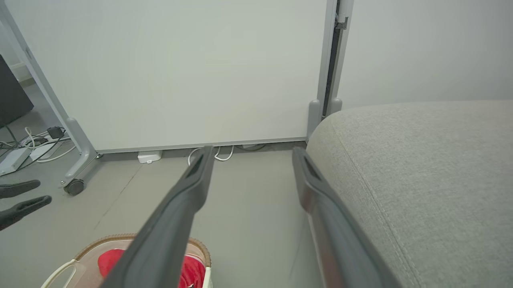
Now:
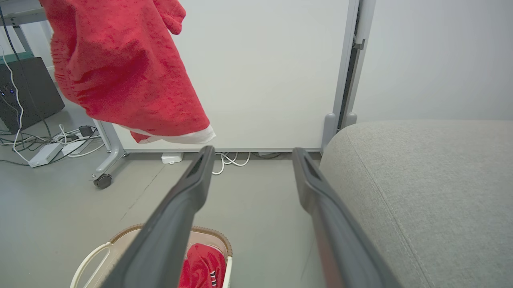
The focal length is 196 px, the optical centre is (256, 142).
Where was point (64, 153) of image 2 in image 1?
[32, 158]
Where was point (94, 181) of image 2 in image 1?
[64, 188]
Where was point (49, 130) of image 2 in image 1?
[14, 135]
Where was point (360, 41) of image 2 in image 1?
[342, 20]
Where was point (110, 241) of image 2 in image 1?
[75, 258]
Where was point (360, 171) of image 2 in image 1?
[346, 166]
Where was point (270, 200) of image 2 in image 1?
[255, 195]
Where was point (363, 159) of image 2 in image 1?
[349, 151]
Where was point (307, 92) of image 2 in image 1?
[288, 78]
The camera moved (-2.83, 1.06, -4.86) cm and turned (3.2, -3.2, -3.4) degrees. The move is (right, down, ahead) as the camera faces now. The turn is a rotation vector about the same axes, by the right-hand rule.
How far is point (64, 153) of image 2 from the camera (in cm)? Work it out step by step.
Match in image 1: (32, 158)
Lens distortion: too large to triangulate
Depth by eye ≈ 104.1 cm
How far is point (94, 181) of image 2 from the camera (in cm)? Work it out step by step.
Match in image 1: (64, 188)
Lens distortion: too large to triangulate
Depth by eye ≈ 77.3 cm
